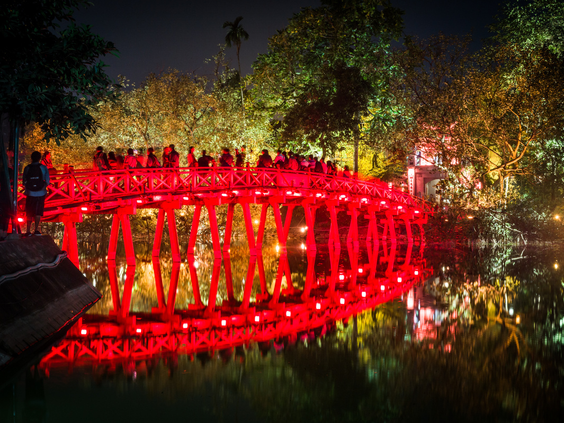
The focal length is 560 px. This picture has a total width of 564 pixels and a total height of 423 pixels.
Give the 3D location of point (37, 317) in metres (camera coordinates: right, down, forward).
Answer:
(-4.39, 1.91, 10.00)

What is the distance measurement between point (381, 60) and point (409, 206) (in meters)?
11.8

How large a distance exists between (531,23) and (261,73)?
19345 millimetres

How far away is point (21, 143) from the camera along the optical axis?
18854 millimetres

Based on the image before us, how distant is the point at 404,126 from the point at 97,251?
22384 mm

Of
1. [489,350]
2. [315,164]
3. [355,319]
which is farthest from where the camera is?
[315,164]

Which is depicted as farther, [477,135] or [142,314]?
[477,135]

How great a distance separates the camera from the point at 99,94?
11.9 metres

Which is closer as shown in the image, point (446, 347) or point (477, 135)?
point (446, 347)

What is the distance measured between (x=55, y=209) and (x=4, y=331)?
9.73m

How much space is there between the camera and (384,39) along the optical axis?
3985 cm

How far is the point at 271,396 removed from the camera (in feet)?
24.3

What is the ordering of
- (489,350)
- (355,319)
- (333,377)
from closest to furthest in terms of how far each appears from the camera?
(333,377) → (489,350) → (355,319)

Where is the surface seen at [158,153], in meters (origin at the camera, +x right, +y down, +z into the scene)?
(-9.17, -4.33, 41.36)

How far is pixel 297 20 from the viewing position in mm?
40179

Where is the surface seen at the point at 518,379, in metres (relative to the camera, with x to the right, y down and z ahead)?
(3.40, 2.42, 7.95)

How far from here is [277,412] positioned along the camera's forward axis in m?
6.84

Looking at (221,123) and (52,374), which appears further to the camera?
(221,123)

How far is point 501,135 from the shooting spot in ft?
114

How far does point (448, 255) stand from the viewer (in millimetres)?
29647

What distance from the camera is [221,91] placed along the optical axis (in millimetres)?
46355

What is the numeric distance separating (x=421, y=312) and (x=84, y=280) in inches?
336

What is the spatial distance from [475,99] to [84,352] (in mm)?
32087
